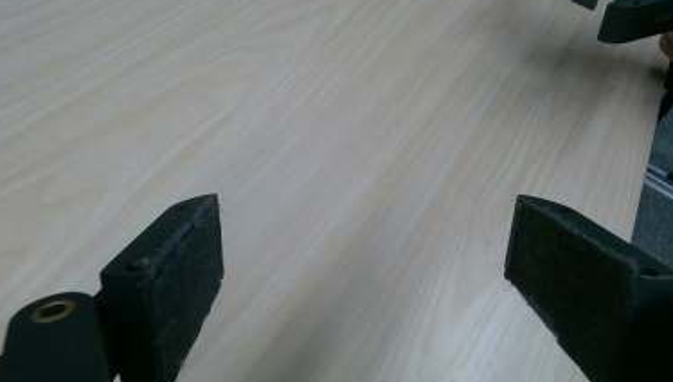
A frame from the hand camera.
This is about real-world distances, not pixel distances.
### How distant is the spot at (504, 139) from the spot at (204, 292)?
22.0 cm

### depth of the spot at (78, 193)
18.0 cm

### What's the z-distance of the spot at (270, 193) from the camera?
19.8 cm

### So how far away from us is the spot at (204, 292) in this picture?
8.3 cm

